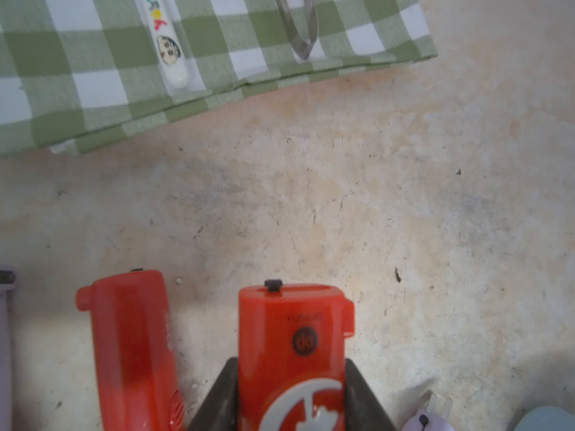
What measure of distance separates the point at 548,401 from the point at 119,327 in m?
0.365

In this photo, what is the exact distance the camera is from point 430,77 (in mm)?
225

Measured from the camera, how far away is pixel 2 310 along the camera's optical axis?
11.9 cm

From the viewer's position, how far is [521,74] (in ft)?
0.847

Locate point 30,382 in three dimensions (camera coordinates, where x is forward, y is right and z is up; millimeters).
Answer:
(123, -140, -85)

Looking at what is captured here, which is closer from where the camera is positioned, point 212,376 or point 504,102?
point 212,376

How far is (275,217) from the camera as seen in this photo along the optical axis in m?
0.171

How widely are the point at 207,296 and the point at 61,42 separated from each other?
159 mm

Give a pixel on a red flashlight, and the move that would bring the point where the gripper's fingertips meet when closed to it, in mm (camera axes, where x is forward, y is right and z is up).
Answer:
[290,328], offset (-28, 2, 27)

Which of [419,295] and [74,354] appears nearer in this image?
[74,354]

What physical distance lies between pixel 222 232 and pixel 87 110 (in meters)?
0.099

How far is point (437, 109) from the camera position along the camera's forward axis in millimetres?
223

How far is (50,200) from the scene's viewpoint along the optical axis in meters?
0.136

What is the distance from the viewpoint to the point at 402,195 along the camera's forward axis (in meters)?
0.203

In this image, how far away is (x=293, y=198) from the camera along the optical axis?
177 millimetres

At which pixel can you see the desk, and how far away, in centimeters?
(415, 224), 20.3 centimeters

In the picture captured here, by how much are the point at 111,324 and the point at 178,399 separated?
2.06 inches

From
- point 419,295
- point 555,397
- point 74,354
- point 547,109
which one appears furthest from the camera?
point 547,109

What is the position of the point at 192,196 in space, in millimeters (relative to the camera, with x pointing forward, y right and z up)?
(158, -62, 11)
